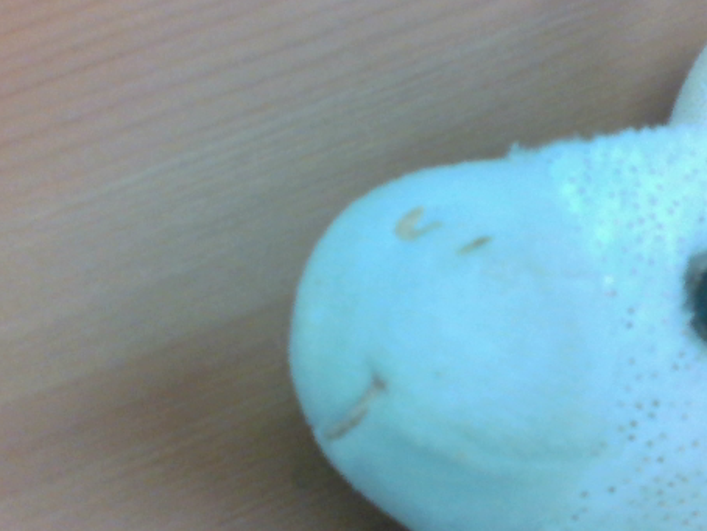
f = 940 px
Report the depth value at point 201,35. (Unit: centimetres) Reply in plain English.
The distance from the camera to point 201,35 is 14.8cm.
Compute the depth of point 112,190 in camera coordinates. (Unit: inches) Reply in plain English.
The z-distance from the camera to point 112,190 is 5.8in.
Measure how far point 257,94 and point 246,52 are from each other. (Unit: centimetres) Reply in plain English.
Measured in 3D, the distance from point 257,94 to point 246,52 is 0.7cm.
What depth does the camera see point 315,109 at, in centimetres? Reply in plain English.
From where the picture was taken, point 315,109 is about 14.8cm away.
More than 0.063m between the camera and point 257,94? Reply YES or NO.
YES
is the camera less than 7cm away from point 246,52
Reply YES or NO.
NO
